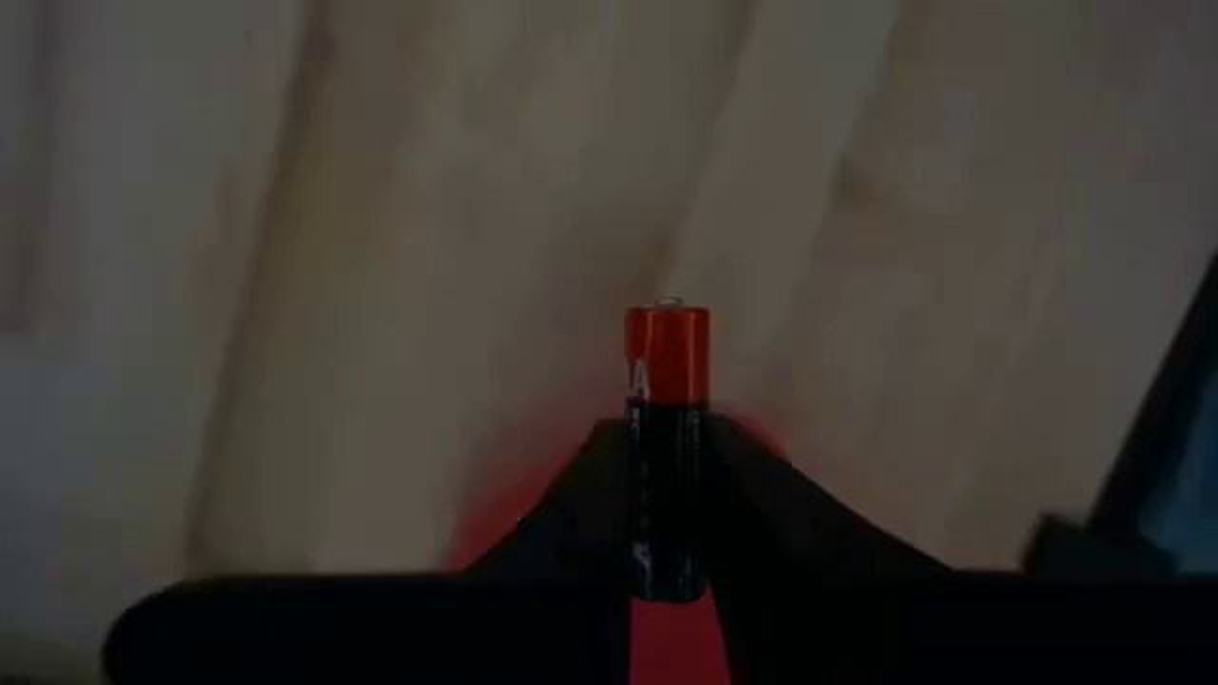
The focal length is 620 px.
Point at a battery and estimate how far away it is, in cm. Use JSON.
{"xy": [667, 324], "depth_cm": 9.8}
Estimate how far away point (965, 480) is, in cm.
23.4
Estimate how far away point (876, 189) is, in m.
0.213
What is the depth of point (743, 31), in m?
0.201
